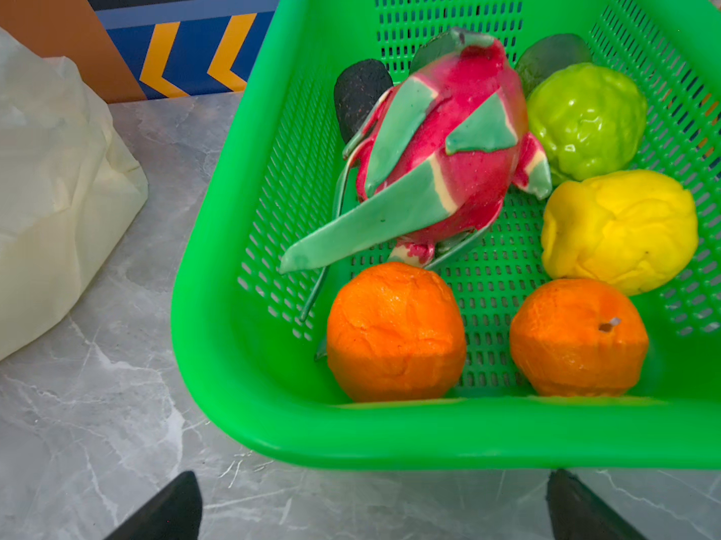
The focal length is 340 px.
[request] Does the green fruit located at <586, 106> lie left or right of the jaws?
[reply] right
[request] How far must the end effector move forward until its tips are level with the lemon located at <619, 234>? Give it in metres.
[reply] 0.090
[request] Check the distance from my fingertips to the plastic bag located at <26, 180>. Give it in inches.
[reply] 10.9
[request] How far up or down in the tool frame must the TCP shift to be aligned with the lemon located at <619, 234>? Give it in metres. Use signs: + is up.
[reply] 0.039
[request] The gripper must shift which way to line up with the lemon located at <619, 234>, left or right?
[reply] right
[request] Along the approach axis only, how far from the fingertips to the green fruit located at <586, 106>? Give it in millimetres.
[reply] 145
